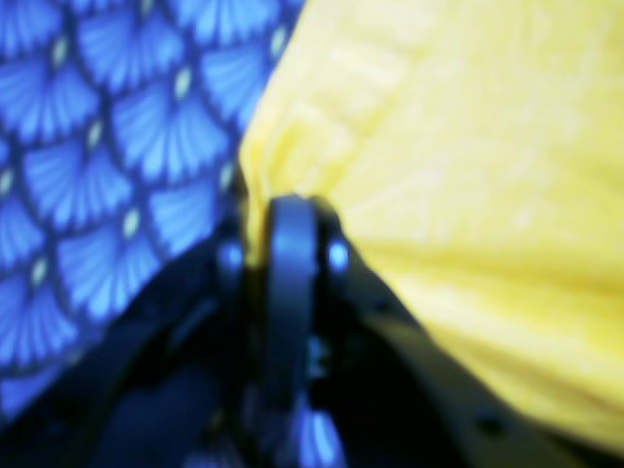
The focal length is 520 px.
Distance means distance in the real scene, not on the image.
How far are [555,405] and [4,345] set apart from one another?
0.134m

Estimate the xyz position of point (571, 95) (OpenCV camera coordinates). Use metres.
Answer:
(0.060, -0.032, 0.129)

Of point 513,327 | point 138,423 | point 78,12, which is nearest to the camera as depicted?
point 138,423

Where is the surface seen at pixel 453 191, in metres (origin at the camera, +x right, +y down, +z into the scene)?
(0.033, -0.010, 0.125)

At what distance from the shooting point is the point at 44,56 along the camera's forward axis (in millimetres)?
138

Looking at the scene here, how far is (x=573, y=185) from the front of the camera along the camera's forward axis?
0.125m

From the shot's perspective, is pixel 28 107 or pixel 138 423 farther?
pixel 28 107

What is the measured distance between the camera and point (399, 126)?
5.05 inches

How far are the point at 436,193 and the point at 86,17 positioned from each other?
0.104 m

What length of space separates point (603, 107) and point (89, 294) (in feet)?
0.435

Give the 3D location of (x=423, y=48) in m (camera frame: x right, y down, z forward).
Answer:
(0.027, -0.045, 0.131)

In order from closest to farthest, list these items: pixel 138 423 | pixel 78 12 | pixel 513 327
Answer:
pixel 138 423 → pixel 513 327 → pixel 78 12

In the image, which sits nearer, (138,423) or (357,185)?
(138,423)

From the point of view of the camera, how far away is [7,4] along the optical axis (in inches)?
5.51

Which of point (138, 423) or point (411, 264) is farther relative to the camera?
point (411, 264)

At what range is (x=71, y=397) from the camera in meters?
0.062

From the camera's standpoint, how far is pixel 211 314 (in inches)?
3.44

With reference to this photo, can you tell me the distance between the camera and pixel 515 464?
0.190 feet

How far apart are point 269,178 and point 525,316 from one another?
0.066 meters

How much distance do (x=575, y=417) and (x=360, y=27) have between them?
0.337 feet

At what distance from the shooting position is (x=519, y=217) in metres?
0.123

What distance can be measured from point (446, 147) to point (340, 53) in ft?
0.114

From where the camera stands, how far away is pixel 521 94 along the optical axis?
0.424ft
